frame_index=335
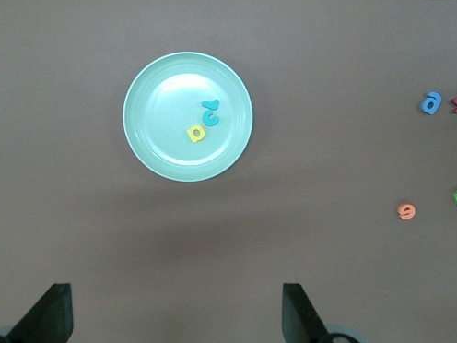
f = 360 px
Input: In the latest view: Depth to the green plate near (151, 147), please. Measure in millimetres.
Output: It's roughly 565mm from the lens.
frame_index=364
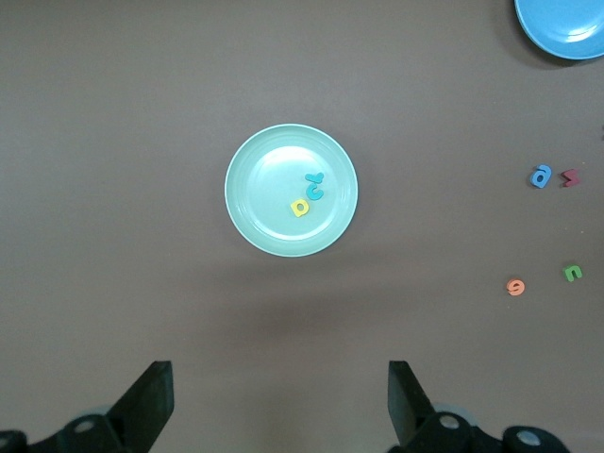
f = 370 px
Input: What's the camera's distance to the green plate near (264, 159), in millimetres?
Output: I'd say 554mm.
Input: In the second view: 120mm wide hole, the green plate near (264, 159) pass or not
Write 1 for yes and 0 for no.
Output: 0
